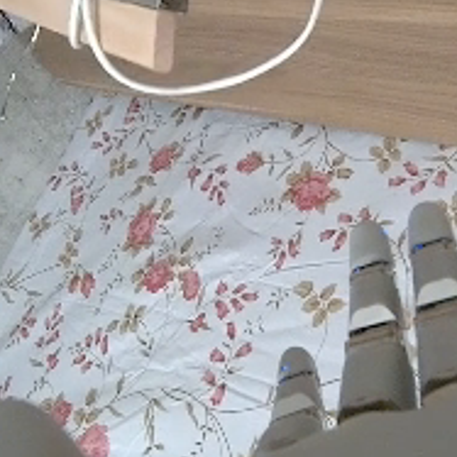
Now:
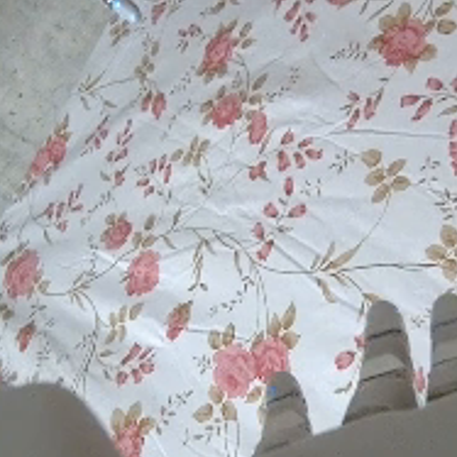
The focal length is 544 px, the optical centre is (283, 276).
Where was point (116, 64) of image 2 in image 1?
[38, 256]
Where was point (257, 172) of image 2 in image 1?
[198, 324]
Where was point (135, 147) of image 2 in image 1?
[67, 328]
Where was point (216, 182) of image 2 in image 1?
[157, 342]
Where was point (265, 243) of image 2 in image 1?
[217, 387]
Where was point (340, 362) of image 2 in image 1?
out of view
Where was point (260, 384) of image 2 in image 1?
out of view
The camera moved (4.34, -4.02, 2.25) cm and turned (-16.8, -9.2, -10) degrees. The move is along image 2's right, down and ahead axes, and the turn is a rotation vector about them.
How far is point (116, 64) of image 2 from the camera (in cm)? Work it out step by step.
Same point in image 1: (38, 256)
Lens distortion: small, but non-square pixels can throw off triangulation
Estimated depth ≈ 90.9 cm
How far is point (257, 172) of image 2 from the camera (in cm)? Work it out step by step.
Same point in image 1: (198, 324)
Lens distortion: small, but non-square pixels can throw off triangulation
Estimated depth ≈ 67.3 cm
